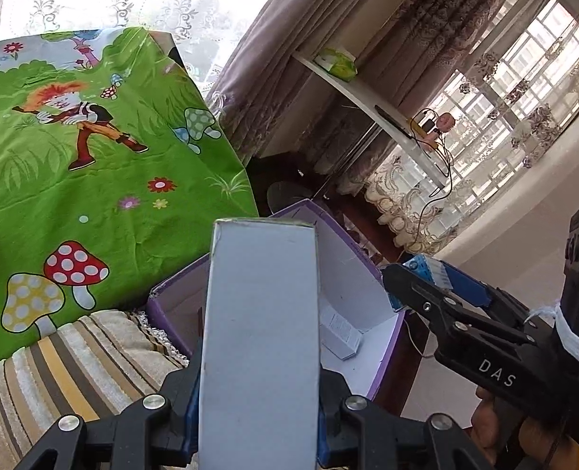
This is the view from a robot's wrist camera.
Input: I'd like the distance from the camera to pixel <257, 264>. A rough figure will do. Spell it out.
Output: nine centimetres
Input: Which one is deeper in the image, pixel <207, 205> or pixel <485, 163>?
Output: pixel <485, 163>
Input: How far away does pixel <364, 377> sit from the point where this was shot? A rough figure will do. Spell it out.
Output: thirty-five centimetres
